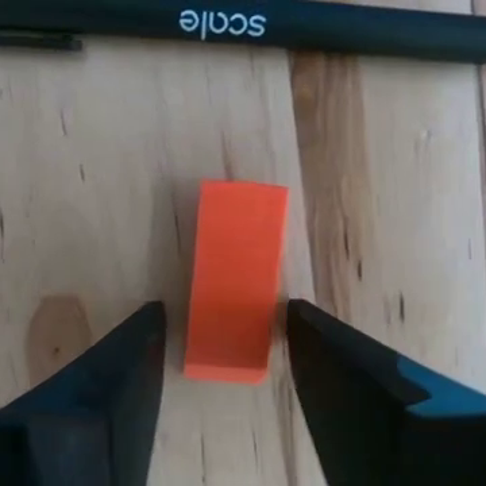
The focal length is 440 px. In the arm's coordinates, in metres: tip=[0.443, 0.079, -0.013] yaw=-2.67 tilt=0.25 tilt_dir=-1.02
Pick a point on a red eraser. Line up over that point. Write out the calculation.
Red eraser: at (236, 281)
Spot straight below the gripper: (231, 318)
Error right in the image ≈ 0.001 m
Error up in the image ≈ 0.012 m
Image right, in the arm's axes = (cos(yaw), sin(yaw)) = (cos(-2.67), sin(-2.67)) = (-0.891, -0.454)
Image up, in the arm's axes = (-sin(yaw), cos(yaw)) = (0.454, -0.891)
Move = error right × image right + error up × image up = 0.001 × (-0.891, -0.454) + 0.012 × (0.454, -0.891) = (0.005, -0.011) m
New position = tip + move = (0.443, 0.079) + (0.005, -0.011) = (0.448, 0.068) m
Distance to move = √(0.005² + (-0.011)²) = 0.012 m
Lined up to begin with (within 0.02 m)? 0.012 < 0.02, so yes
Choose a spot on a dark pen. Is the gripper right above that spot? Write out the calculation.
Dark pen: at (209, 23)
Spot straight below the gripper: (231, 318)
Error right in the image ≈ -0.006 m
Error up in the image ≈ 0.066 m
Image right, in the arm's axes = (cos(yaw), sin(yaw)) = (cos(-2.67), sin(-2.67)) = (-0.891, -0.454)
Image up, in the arm's axes = (-sin(yaw), cos(yaw)) = (0.454, -0.891)
Move = error right × image right + error up × image up = -0.006 × (-0.891, -0.454) + 0.066 × (0.454, -0.891) = (0.035, -0.056) m
New position = tip + move = (0.443, 0.079) + (0.035, -0.056) = (0.478, 0.023) m
Distance to move = √(0.035² + (-0.056)²) = 0.066 m
Lined up (within 0.02 m)? 0.066 ≥ 0.02, so no
